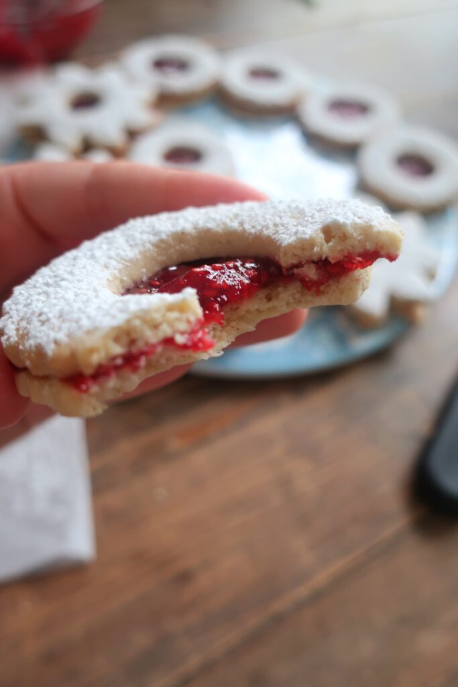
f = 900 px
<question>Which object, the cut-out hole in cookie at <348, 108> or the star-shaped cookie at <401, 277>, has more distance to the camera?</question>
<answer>the cut-out hole in cookie</answer>
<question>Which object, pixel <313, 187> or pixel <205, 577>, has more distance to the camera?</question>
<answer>pixel <313, 187></answer>
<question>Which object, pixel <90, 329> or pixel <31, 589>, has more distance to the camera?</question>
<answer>pixel <31, 589></answer>
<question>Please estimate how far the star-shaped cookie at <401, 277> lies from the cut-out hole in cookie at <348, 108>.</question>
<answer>4.9 inches</answer>
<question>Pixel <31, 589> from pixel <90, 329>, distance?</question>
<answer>4.2 inches</answer>
